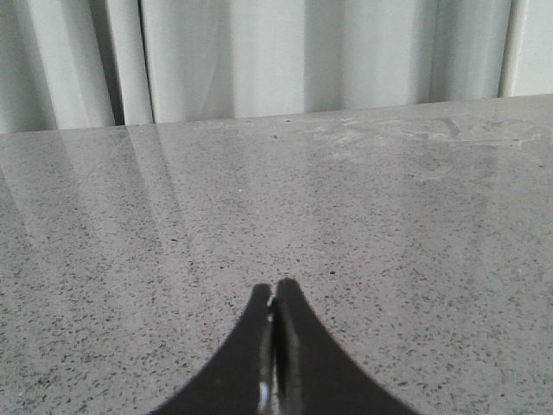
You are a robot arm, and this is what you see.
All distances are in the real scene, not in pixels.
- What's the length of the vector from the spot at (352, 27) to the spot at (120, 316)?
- 20 inches
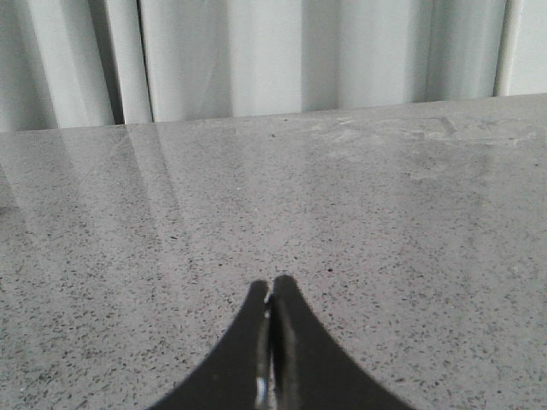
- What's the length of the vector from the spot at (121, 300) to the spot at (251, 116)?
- 17 inches
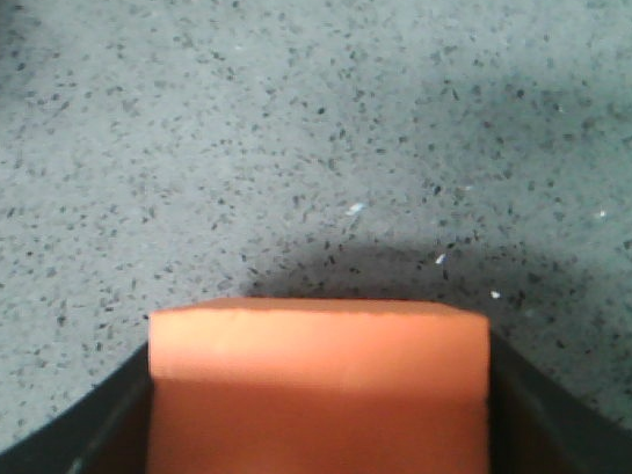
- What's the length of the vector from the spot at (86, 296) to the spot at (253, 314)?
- 4 inches
